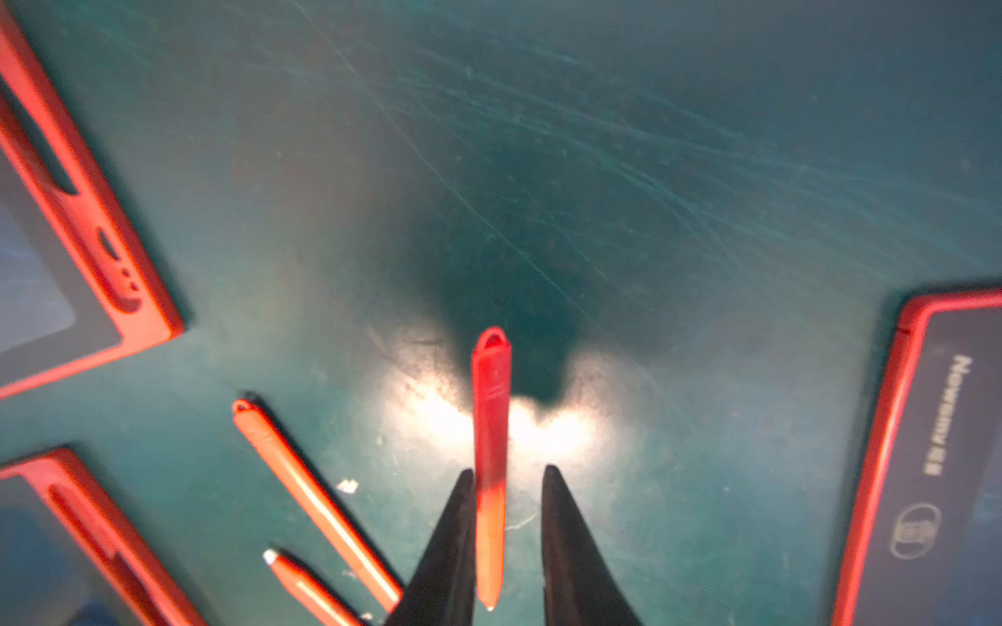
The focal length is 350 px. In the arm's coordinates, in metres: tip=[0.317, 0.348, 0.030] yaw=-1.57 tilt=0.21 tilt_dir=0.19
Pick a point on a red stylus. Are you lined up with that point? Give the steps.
Red stylus: at (492, 353)
Going straight down, the gripper lands at: (505, 474)
Error right in the picture ≈ -0.004 m
Error up in the picture ≈ 0.036 m
Picture right, in the arm's axes = (cos(yaw), sin(yaw)) = (cos(-1.57), sin(-1.57)) = (0.001, -1.000)
Picture up, in the arm's axes = (-sin(yaw), cos(yaw)) = (1.000, 0.001)
Move = error right × picture right + error up × picture up = -0.004 × (0.001, -1.000) + 0.036 × (1.000, 0.001) = (0.036, 0.004) m
Target = tip + move = (0.317, 0.348) + (0.036, 0.004) = (0.353, 0.352) m
Distance to move = √(0.036² + 0.004²) = 0.036 m
Lined up (within 0.02 m)? 0.036 ≥ 0.02, so no
